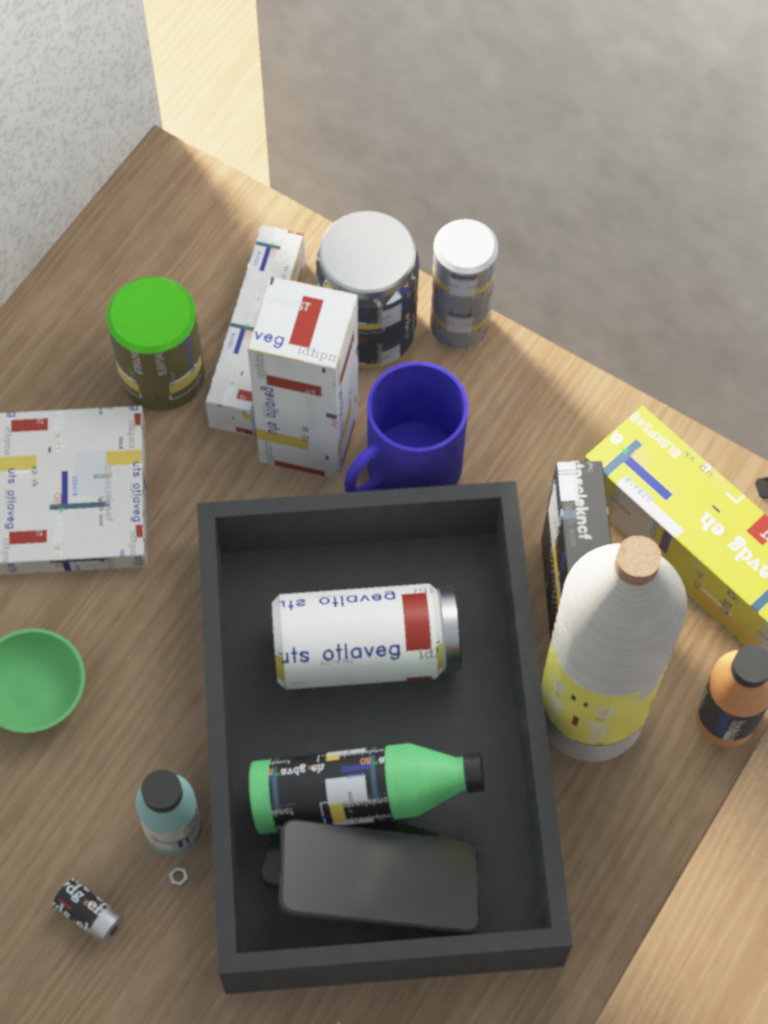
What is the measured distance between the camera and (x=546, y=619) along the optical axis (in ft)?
5.358

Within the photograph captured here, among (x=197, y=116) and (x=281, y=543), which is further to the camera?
(x=197, y=116)

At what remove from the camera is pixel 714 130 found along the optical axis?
1.700 meters

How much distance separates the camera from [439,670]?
61.63 inches

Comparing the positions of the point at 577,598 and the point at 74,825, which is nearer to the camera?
the point at 577,598

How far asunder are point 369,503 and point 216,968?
0.385 m

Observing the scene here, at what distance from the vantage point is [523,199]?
1.959 meters

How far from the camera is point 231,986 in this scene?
147.7 cm

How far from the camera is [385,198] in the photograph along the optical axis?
211.2 cm

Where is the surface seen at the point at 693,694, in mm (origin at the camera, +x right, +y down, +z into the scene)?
(253, 149, 1607)

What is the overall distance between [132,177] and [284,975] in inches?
29.92

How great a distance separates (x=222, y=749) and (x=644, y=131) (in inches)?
26.78

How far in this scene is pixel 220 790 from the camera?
1491 millimetres

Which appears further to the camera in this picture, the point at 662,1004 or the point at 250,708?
the point at 662,1004

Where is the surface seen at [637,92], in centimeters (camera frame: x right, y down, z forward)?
(22.1, -36.6, 171.8)

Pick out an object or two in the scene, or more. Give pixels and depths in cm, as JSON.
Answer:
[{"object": "bottle", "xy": [734, 697], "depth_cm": 150.6}, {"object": "can", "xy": [463, 284], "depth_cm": 163.7}]

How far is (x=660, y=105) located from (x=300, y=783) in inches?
26.53

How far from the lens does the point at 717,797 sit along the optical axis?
1570 millimetres
